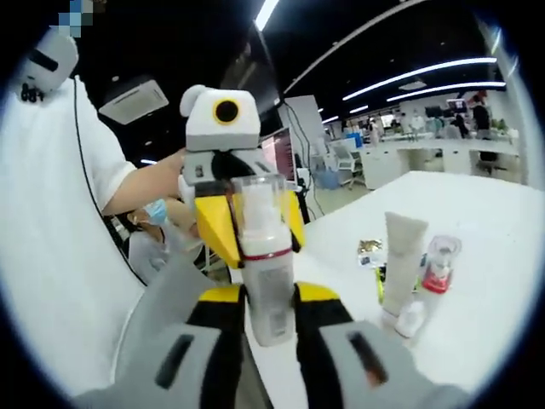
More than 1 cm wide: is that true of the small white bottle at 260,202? yep
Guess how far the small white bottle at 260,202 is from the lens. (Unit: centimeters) roughly 8.1 cm
